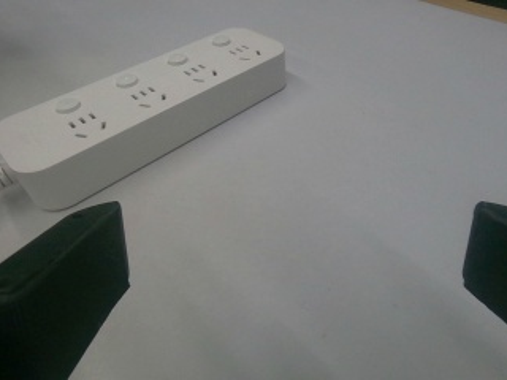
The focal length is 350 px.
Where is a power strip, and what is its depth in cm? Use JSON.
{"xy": [80, 140], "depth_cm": 19.6}
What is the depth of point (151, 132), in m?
0.21
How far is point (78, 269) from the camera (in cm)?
6.9
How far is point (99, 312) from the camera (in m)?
0.07
